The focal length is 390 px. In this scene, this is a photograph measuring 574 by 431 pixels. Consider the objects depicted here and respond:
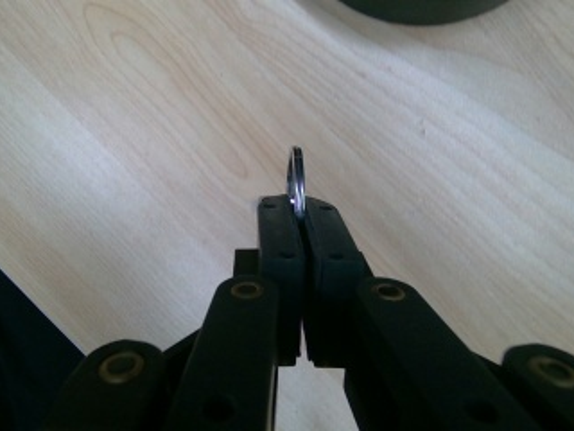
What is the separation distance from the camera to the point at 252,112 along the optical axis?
0.202m

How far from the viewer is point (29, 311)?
0.254 metres

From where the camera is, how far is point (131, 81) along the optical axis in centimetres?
20.1

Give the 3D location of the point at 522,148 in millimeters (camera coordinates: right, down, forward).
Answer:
(118, -34, 204)

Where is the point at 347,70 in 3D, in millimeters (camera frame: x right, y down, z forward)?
(30, -74, 201)

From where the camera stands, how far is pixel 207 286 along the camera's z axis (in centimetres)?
20.7

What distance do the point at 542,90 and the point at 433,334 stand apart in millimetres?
192

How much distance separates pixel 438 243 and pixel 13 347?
28.0 centimetres

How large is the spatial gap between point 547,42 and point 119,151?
22.5 centimetres

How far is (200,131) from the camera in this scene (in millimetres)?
203

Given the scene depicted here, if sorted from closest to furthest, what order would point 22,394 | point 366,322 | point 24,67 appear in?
point 366,322 → point 24,67 → point 22,394

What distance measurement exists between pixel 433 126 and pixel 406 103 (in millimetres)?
18

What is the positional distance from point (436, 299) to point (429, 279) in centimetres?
1.1

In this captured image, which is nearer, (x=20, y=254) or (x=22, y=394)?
(x=20, y=254)

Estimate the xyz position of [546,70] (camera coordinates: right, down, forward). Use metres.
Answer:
(0.128, -0.072, 0.201)

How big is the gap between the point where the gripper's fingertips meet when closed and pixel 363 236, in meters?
0.101

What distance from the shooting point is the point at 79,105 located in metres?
0.202

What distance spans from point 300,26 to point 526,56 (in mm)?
114

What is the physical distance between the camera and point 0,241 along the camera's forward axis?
20.6 cm

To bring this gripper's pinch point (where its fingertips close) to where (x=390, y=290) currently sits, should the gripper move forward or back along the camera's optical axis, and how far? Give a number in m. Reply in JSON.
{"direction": "back", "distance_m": 0.037}

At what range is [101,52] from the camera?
0.658 feet

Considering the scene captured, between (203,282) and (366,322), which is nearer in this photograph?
(366,322)

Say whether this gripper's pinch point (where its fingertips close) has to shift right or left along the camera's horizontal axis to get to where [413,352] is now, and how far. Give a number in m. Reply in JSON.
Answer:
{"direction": "right", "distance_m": 0.017}

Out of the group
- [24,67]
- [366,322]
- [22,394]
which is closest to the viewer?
[366,322]

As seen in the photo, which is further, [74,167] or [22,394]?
[22,394]

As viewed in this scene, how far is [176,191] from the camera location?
0.205 metres

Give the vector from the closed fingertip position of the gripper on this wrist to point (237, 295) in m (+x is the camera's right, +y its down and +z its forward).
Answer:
(-0.010, 0.008, -0.041)
